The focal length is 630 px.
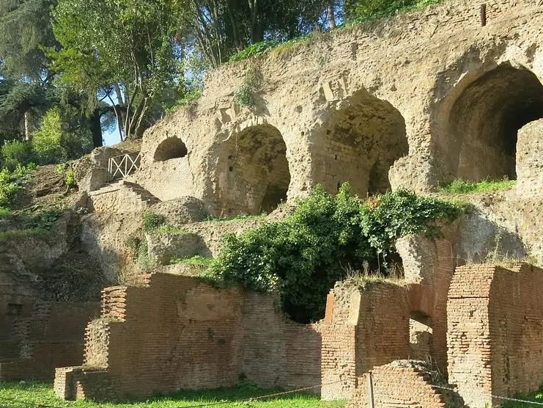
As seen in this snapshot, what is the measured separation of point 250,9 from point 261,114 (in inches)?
288

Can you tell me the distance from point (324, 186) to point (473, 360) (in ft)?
33.3

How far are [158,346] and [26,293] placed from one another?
368 inches

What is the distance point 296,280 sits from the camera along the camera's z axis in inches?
512

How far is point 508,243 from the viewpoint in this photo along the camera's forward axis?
482 inches

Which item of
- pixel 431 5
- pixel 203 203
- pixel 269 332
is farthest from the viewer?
pixel 203 203

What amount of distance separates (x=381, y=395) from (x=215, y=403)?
388cm

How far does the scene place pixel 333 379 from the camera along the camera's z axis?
33.1ft

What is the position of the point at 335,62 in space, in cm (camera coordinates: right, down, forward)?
(187, -411, 1832)

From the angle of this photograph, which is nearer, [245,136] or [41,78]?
[245,136]

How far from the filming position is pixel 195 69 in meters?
27.3

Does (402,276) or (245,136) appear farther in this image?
(245,136)

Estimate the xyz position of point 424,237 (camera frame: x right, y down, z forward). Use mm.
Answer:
(3021, 658, 12318)

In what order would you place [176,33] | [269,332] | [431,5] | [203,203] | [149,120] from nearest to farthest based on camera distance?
[269,332]
[431,5]
[203,203]
[176,33]
[149,120]

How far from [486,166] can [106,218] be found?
488 inches

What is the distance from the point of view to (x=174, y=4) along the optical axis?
983 inches

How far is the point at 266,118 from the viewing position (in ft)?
64.9

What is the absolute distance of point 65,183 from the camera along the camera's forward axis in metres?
25.7

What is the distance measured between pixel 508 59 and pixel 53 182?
18.4 meters

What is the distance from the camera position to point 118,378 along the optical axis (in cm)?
1060

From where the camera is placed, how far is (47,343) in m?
13.5

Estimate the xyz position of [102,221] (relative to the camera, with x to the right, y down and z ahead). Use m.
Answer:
(-5.74, 0.62, 21.60)

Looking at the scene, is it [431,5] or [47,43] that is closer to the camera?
[431,5]
